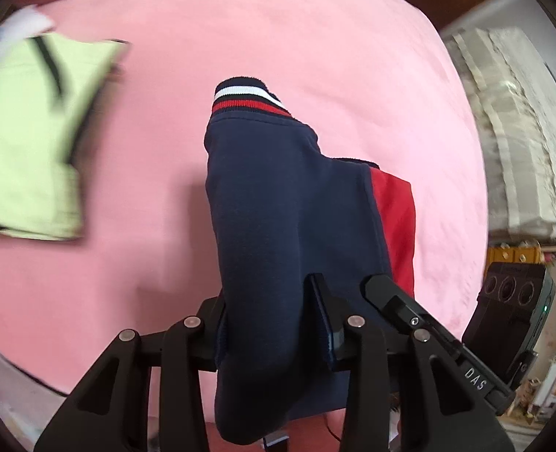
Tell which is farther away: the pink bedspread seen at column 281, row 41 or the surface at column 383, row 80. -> surface at column 383, row 80
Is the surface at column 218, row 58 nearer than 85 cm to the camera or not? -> Yes.
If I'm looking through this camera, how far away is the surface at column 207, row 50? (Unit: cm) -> 38
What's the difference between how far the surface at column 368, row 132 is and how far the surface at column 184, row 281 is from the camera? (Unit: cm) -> 15
